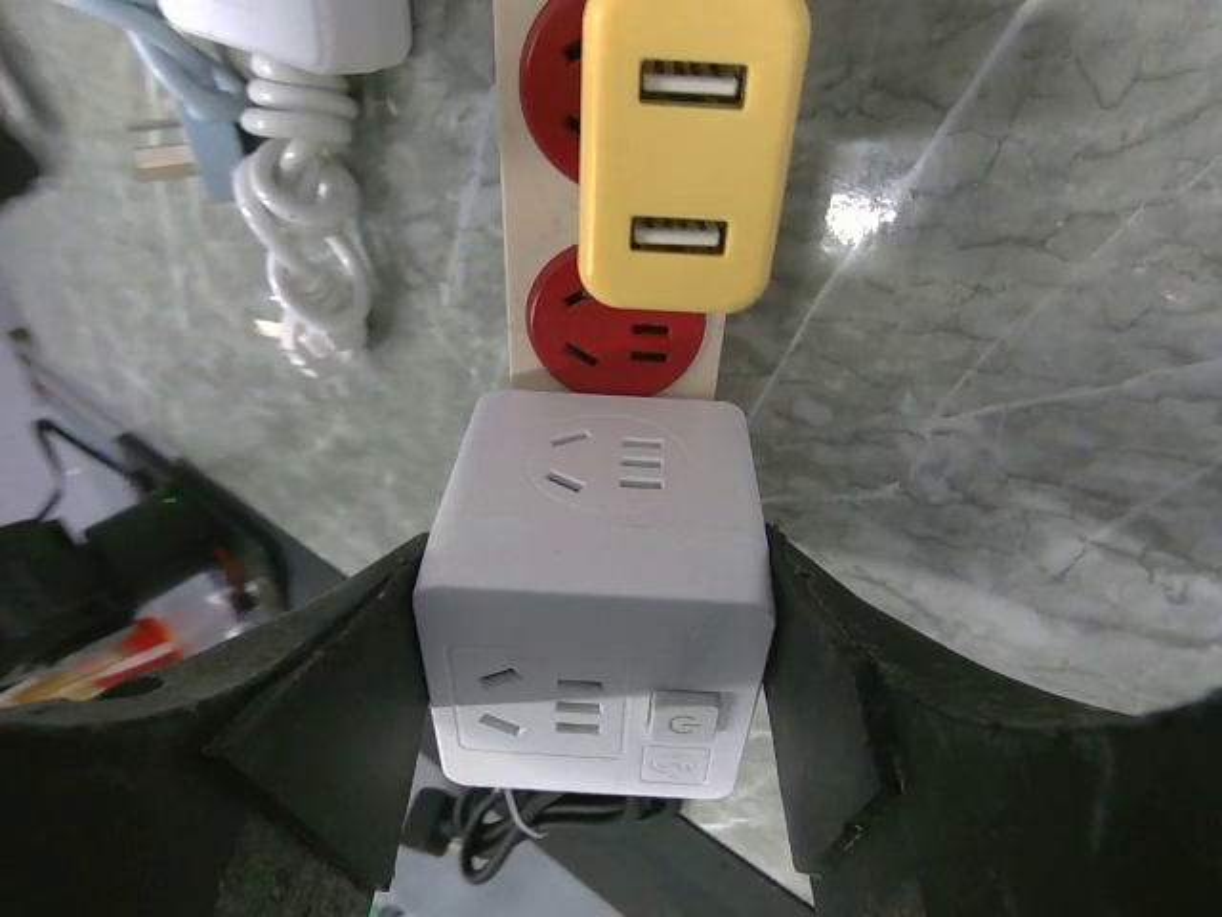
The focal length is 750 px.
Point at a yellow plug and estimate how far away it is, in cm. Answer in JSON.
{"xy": [690, 81], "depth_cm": 10.0}
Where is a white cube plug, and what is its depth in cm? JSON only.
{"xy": [596, 616], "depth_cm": 12.0}
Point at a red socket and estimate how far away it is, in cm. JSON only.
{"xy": [596, 348], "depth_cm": 15.6}
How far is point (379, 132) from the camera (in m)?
0.230
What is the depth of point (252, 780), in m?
0.074
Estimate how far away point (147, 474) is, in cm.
53.8
